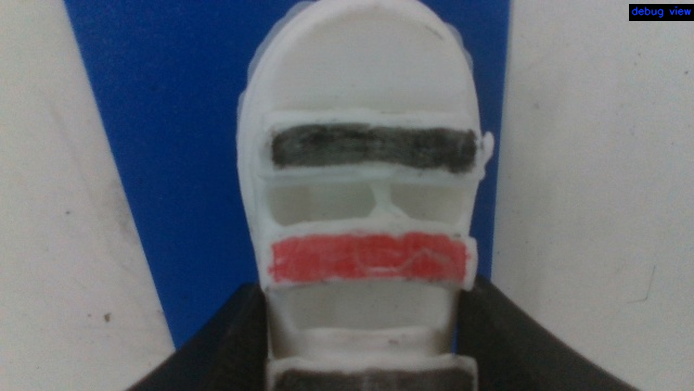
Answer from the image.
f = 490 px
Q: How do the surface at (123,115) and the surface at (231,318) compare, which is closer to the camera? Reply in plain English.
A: Between the surface at (123,115) and the surface at (231,318), the one that comes first in depth is the surface at (231,318).
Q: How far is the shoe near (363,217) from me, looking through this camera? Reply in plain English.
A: The estimated depth of the shoe near (363,217) from the camera is 3.8 inches.
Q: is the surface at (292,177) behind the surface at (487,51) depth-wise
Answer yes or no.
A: No.
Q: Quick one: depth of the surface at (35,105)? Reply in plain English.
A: From the viewpoint of this photo, the surface at (35,105) is 4.7 inches away.
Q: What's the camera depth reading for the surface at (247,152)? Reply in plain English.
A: The scene depth at the surface at (247,152) is 4.4 inches.
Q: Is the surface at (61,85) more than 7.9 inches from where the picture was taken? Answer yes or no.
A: No.
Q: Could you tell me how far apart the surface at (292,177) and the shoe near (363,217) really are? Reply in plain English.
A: The distance of the surface at (292,177) from the shoe near (363,217) is about 0.6 inches.
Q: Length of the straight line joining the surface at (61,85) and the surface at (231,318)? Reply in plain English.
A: The straight-line distance between the surface at (61,85) and the surface at (231,318) is 2.8 inches.
